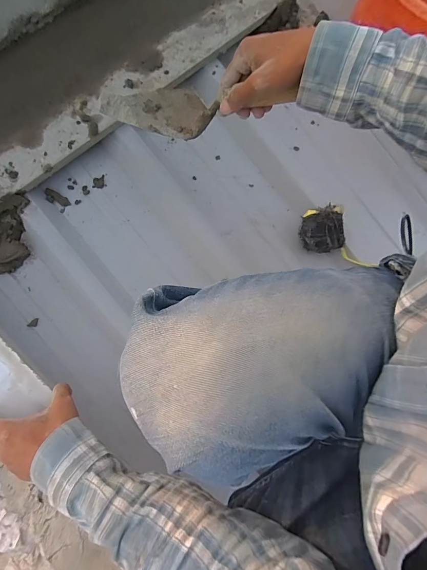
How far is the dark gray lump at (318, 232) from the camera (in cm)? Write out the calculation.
Edge pixels: (327, 204), (327, 253)
True span ≈ 9.0 cm
Span in pixels = 253 − 204 = 49 px
Focal length ≈ 320 px
Depth = focal length × true span / span in pixels = 320 × 9.0 / 49 = 58.8 cm
